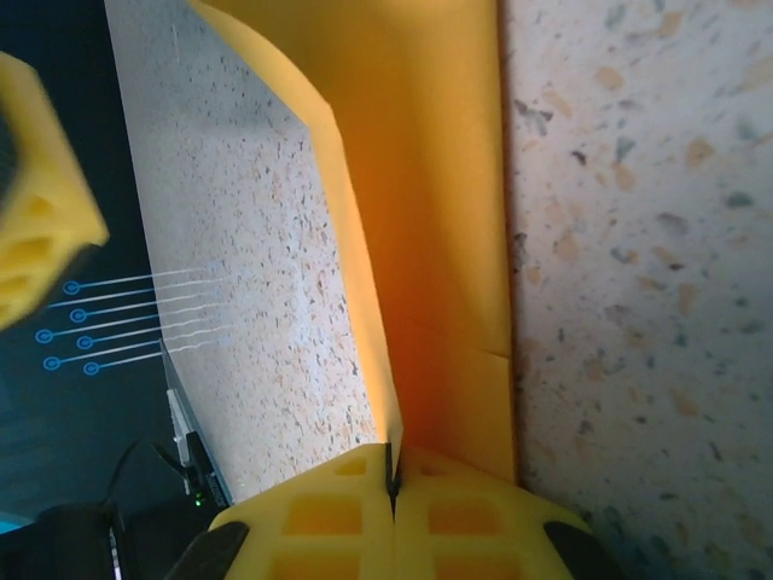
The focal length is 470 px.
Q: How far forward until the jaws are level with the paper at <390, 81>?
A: ~0.5 inches
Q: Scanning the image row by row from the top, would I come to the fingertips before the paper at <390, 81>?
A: no
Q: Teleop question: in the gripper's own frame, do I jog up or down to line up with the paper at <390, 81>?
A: up
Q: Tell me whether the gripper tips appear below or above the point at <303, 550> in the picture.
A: above
